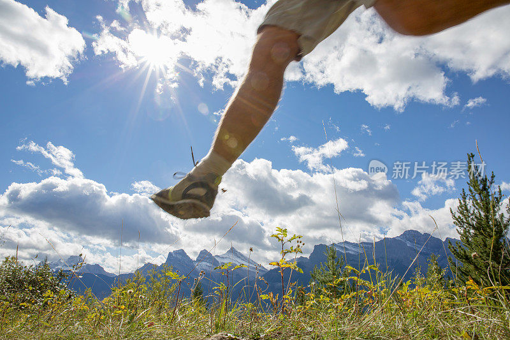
[request] Camera distance of the hiking boot at pixel [189, 196]?
[reply] 104.9 centimeters.
